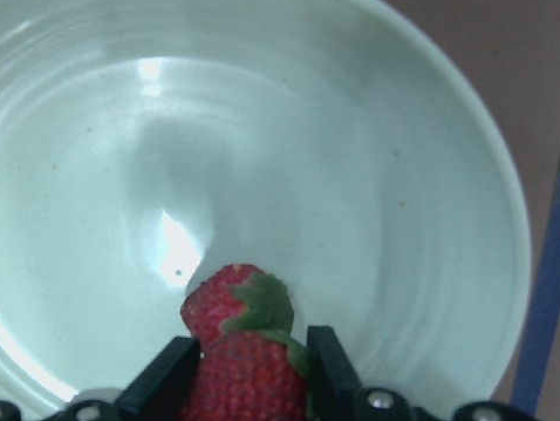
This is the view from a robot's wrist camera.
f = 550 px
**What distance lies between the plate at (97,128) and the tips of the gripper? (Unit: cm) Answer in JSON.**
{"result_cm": 8.0}

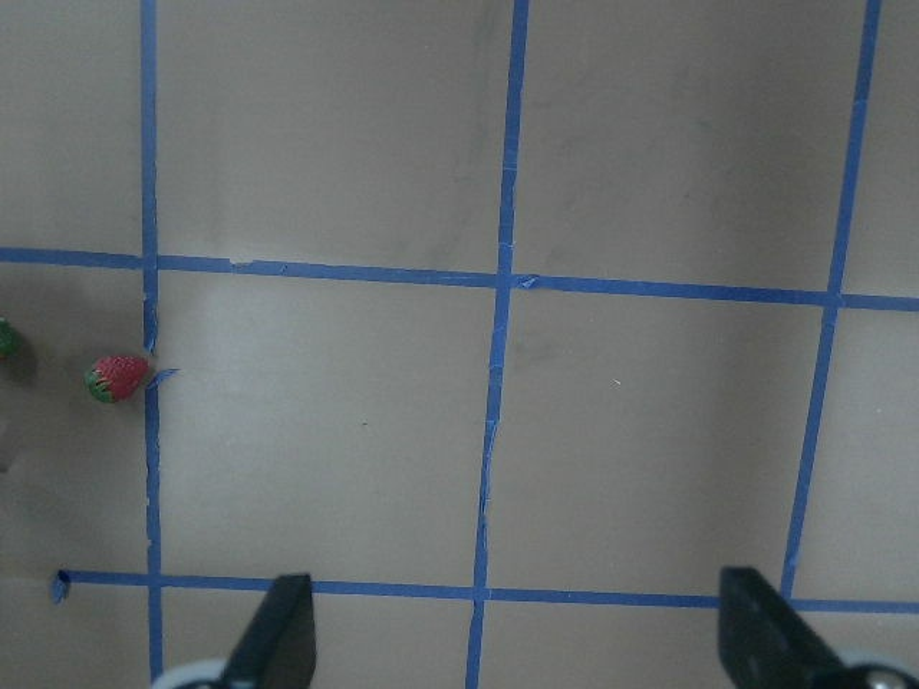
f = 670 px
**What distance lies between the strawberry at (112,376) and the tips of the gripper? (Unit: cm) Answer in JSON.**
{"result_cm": 37.5}

